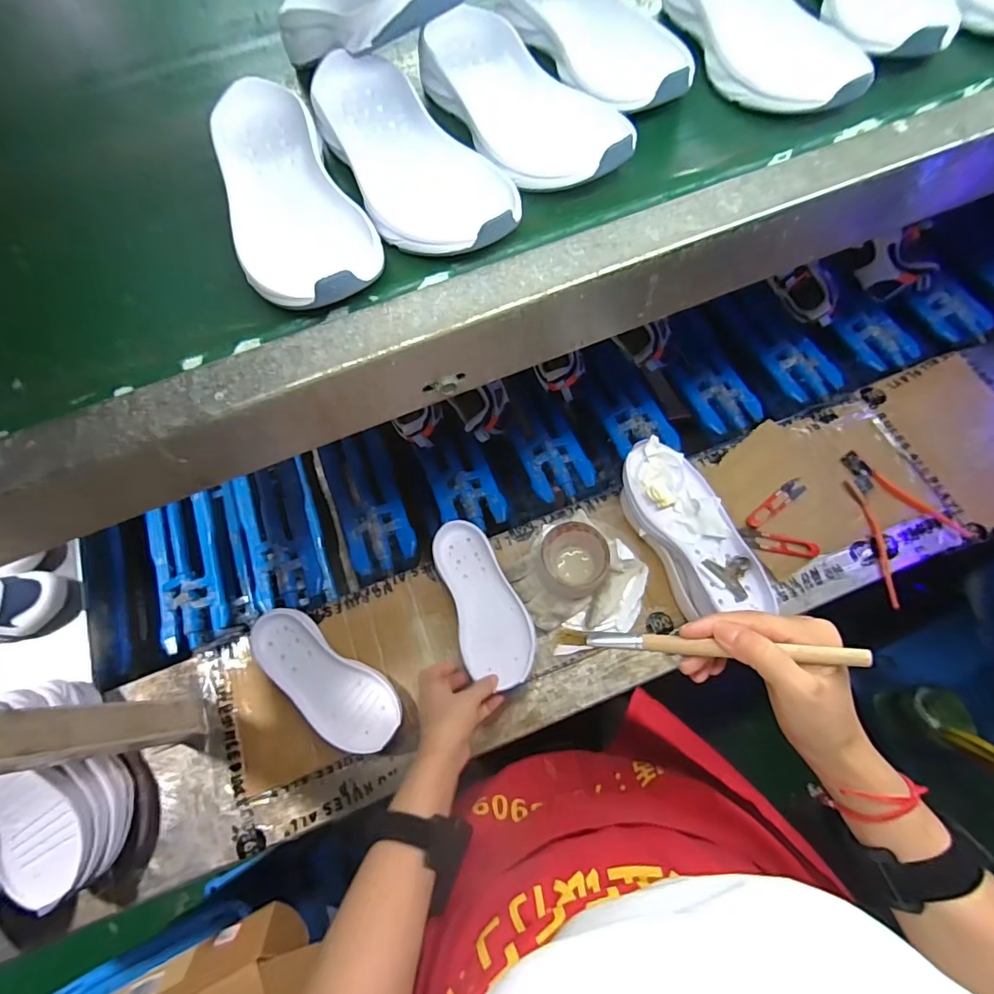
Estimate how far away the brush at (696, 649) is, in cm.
32.7
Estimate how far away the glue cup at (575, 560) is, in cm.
59.9
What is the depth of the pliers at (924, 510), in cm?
61.4
